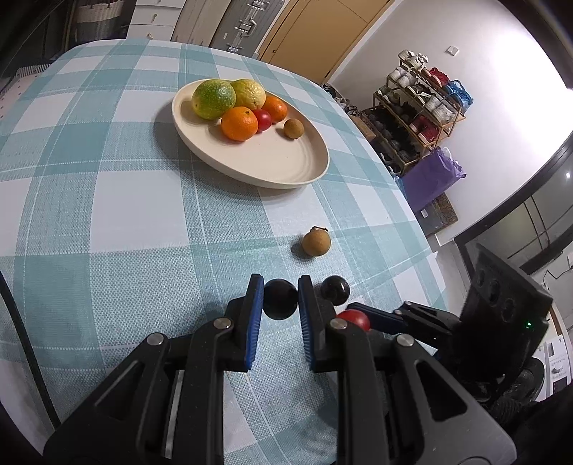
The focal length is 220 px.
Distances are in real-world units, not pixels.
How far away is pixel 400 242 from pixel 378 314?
0.754ft

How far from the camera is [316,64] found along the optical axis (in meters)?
2.560

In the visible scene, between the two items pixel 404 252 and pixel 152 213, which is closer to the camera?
pixel 152 213

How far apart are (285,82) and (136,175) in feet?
1.577

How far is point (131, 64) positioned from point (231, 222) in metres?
0.365

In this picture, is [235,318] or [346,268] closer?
[235,318]

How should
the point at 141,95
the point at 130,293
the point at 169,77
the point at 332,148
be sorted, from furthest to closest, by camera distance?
1. the point at 332,148
2. the point at 169,77
3. the point at 141,95
4. the point at 130,293

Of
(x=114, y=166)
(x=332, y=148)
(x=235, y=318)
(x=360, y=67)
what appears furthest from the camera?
(x=360, y=67)

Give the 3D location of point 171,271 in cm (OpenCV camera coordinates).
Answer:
(-8.2, 3.5, 14.9)

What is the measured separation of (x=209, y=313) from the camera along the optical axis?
0.148m

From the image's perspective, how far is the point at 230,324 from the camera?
7.7 cm

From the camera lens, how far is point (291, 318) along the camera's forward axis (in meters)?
0.180

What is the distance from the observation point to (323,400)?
0.148 m

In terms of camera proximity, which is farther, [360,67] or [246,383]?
[360,67]

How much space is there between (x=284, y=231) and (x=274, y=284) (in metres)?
0.105

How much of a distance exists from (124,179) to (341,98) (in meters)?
2.808

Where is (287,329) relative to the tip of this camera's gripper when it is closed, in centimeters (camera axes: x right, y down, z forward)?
(0.6, 5.4, 4.1)

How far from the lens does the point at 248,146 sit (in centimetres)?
26.3

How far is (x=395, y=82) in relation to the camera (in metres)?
1.561

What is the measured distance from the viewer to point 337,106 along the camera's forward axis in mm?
581

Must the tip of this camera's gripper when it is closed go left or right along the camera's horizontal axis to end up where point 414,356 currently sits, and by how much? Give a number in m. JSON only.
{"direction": "right", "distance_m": 0.045}

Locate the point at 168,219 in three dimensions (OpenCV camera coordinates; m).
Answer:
(-0.094, -0.005, 0.169)

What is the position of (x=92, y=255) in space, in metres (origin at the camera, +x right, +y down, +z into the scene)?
(-0.141, 0.023, 0.119)

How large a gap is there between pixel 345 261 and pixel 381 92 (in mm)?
2244

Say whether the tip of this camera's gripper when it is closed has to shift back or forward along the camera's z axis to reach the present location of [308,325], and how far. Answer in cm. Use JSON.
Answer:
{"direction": "back", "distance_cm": 5.1}

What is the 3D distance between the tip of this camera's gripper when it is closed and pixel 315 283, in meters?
0.092

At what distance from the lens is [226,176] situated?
0.225 metres
